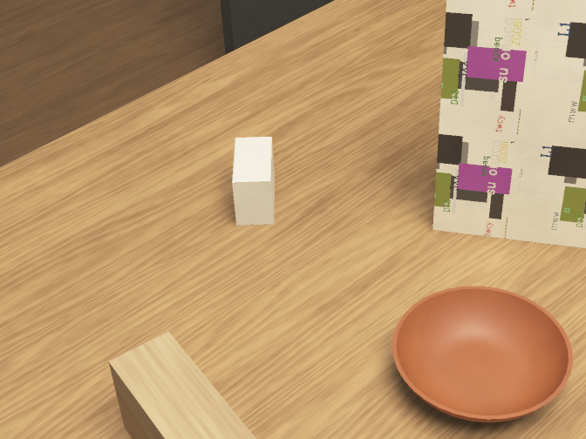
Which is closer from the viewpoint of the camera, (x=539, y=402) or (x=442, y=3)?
(x=539, y=402)

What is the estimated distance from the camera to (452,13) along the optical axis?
0.730 meters

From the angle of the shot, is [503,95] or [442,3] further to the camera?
[442,3]

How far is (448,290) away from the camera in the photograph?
0.766 m

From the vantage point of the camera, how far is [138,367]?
2.198ft

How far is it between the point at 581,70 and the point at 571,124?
4.7 cm

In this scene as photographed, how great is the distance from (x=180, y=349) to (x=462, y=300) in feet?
0.727

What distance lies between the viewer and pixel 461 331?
766 millimetres

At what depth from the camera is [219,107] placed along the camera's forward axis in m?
1.019

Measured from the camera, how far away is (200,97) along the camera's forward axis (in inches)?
40.68

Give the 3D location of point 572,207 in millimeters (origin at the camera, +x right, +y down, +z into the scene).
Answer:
(223, -9, 815)

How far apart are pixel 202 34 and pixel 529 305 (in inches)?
69.27

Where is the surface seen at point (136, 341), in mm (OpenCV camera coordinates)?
(-119, 93, 783)

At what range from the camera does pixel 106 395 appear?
743 millimetres

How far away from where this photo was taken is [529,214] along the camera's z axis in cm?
83.0

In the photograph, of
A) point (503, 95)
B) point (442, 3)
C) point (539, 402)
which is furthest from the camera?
point (442, 3)

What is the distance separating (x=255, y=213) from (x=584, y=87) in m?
0.290

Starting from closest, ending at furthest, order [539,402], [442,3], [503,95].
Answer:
[539,402] < [503,95] < [442,3]

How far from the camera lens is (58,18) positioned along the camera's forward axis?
97.70 inches

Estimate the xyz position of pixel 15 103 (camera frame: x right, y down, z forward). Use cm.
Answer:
(-59.7, -25.0, 220.8)

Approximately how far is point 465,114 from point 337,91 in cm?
26.8

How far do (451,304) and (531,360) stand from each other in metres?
0.071
